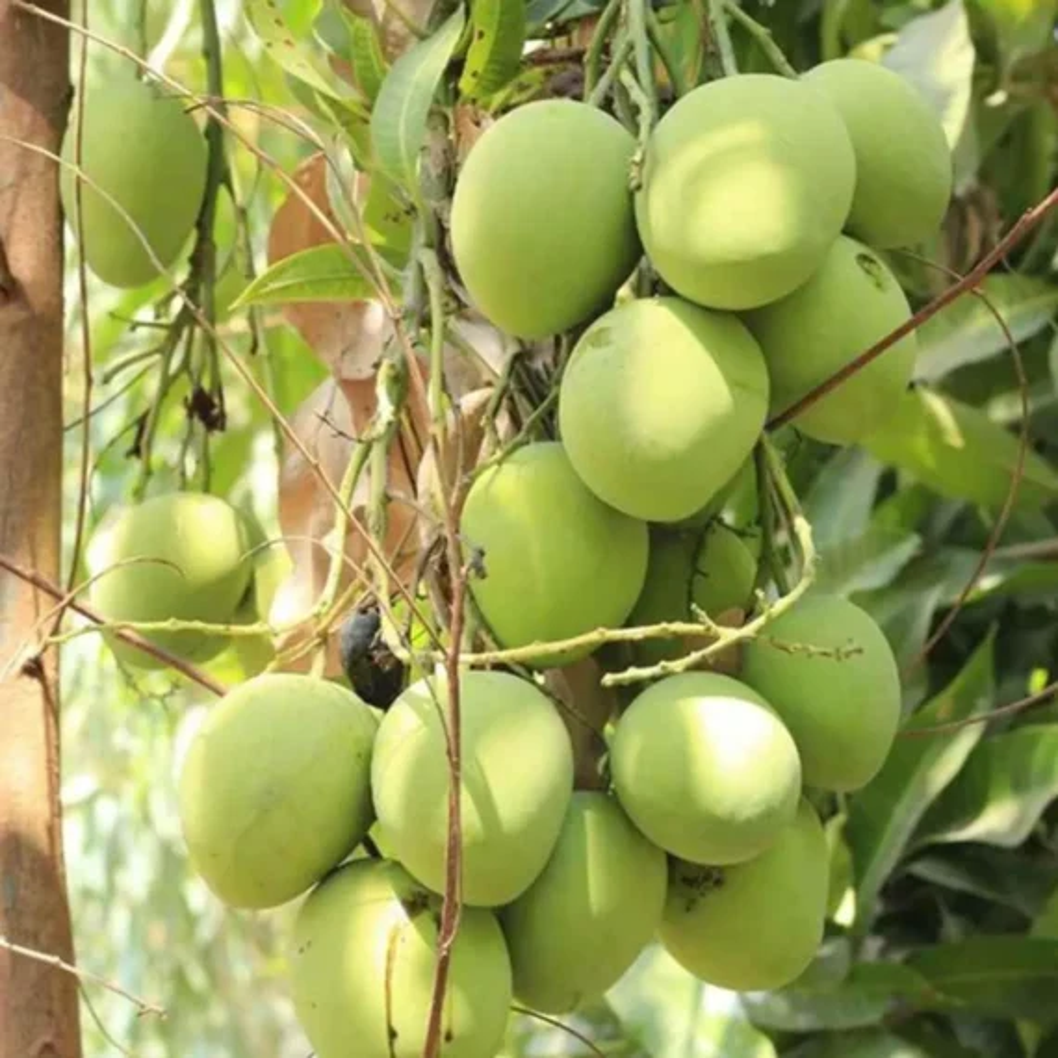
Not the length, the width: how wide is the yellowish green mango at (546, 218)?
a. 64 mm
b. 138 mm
a.
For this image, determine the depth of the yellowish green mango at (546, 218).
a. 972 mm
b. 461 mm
a.
